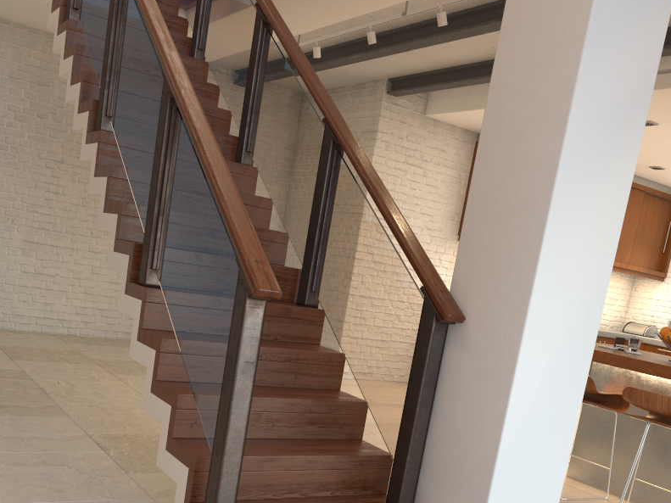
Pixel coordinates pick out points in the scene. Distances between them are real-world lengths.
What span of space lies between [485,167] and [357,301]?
0.90 metres

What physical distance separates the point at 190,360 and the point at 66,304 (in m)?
5.05

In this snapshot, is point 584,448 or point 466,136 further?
point 466,136

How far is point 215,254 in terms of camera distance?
2.96m

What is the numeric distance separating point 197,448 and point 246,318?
653mm

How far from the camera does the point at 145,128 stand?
12.4 feet

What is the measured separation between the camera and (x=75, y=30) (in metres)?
5.10

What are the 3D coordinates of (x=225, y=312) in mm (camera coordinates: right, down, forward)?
(-421, 232, 2816)

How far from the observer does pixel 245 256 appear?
2.65 m

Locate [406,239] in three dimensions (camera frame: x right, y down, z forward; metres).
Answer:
(0.32, -0.05, 3.36)

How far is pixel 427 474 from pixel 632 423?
2.14m

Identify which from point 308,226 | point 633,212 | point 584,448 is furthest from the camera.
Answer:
point 633,212

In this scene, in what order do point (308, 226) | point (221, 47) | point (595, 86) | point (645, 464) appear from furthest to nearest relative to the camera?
point (221, 47) → point (645, 464) → point (308, 226) → point (595, 86)

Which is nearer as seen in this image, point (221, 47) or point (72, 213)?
point (221, 47)

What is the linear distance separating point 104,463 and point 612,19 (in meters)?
2.94

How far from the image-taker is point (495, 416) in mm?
2874

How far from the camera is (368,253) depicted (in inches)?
143

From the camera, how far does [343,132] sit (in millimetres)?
3921

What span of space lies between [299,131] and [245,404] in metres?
2.08

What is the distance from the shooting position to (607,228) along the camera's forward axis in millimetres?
3048

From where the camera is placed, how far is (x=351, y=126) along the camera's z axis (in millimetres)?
8079

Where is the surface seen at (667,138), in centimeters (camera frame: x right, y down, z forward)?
(308, -102, 728)

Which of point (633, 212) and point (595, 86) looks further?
point (633, 212)
